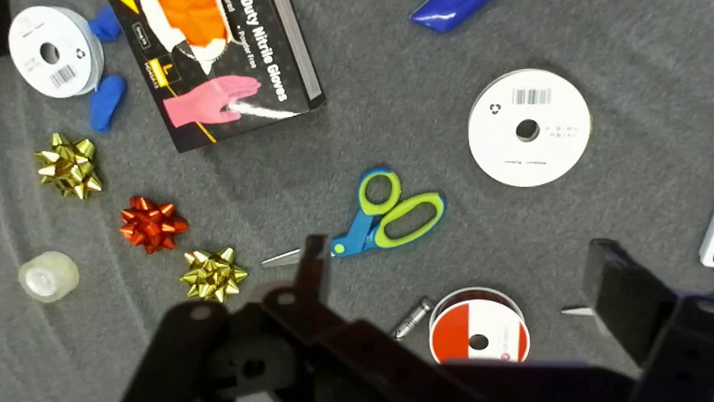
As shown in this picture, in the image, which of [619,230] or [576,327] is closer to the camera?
[619,230]

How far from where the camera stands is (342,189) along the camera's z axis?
0.484 meters

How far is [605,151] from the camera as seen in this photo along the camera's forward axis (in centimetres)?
42.3

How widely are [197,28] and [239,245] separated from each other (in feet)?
0.771

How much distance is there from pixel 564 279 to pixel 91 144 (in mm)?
502

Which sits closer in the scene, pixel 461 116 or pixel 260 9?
pixel 260 9

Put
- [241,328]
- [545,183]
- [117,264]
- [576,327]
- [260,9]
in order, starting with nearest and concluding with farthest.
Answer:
[241,328]
[260,9]
[545,183]
[576,327]
[117,264]

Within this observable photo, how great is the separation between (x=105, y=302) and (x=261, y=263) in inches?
8.29

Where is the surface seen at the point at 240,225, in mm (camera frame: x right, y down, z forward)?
(-125, 26, 518)

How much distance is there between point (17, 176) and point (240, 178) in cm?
25.7

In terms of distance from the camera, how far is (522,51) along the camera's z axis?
408 mm

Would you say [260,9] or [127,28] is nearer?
[260,9]

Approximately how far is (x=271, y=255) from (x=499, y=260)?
0.795ft

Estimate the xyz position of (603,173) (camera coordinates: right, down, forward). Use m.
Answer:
(0.226, -0.025, 0.430)

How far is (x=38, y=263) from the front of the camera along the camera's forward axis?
54.5 centimetres

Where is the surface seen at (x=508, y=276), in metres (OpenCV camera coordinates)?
(0.154, 0.077, 0.482)

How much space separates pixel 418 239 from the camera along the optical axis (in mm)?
487

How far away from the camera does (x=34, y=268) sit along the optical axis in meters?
0.541

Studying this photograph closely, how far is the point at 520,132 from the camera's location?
421 millimetres

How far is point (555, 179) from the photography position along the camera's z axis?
0.440 meters

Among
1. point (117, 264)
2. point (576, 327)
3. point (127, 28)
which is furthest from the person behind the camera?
point (117, 264)

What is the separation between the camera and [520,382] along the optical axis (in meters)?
0.089

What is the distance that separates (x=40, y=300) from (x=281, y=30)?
0.433 m
